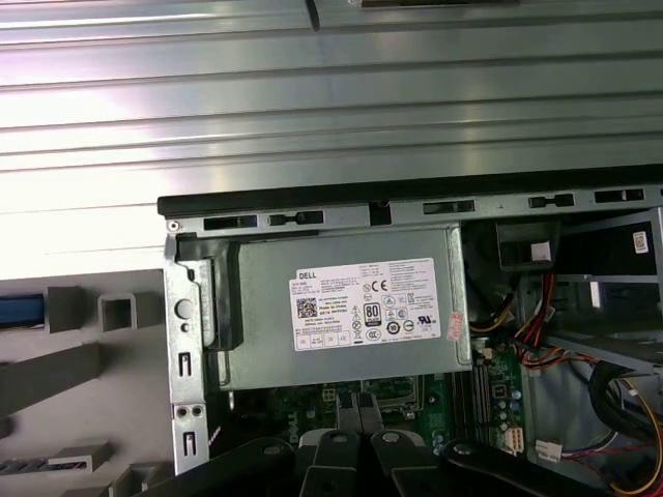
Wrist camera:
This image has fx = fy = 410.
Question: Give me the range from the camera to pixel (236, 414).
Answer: 29.0 centimeters

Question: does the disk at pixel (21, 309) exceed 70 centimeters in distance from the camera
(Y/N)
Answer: N

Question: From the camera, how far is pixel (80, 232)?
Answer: 37.0 centimeters

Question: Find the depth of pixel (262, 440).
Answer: 10.9 centimeters

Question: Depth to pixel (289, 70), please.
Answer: 38.3 centimeters

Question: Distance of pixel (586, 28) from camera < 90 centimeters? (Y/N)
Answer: Y

